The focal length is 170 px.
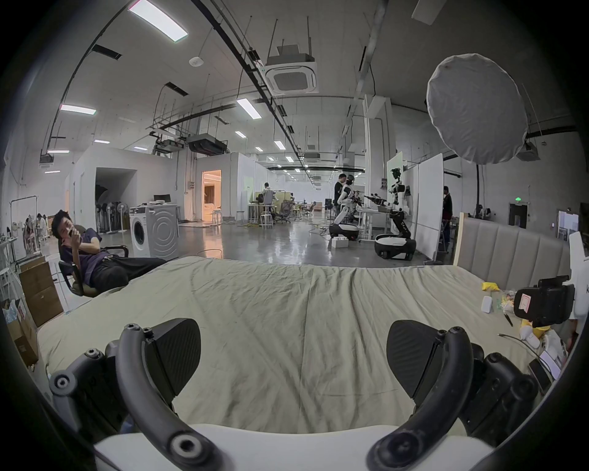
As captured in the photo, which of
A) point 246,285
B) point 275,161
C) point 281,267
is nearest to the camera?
point 246,285

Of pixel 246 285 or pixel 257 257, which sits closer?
pixel 246 285

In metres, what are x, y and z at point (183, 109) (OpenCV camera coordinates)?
(-3.963, -4.517, 4.331)

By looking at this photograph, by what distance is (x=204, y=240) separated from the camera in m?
3.979

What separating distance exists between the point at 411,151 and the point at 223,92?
24.688 feet

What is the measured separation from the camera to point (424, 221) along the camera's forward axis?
267.9cm

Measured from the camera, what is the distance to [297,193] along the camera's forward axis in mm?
7195

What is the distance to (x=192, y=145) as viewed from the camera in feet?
18.096

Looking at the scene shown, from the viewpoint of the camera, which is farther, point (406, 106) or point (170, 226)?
point (406, 106)

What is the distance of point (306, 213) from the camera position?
6.965m

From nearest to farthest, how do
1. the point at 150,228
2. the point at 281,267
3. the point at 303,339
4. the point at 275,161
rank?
the point at 303,339 < the point at 281,267 < the point at 150,228 < the point at 275,161

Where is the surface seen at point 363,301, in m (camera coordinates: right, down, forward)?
(0.270, 0.256, 0.623)

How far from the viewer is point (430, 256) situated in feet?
7.751

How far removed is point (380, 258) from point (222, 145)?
712.4cm

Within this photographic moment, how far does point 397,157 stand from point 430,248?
225.0 centimetres

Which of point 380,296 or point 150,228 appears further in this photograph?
point 150,228

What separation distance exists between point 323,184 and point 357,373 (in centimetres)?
726.7

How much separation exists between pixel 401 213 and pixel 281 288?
8.629 feet

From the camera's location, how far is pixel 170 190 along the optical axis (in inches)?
240.89

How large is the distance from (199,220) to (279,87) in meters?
6.061

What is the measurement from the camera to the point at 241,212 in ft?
22.405

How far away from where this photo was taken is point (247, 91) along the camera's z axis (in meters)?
3.648

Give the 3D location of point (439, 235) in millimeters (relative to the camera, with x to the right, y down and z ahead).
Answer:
(2236, -3, 2105)
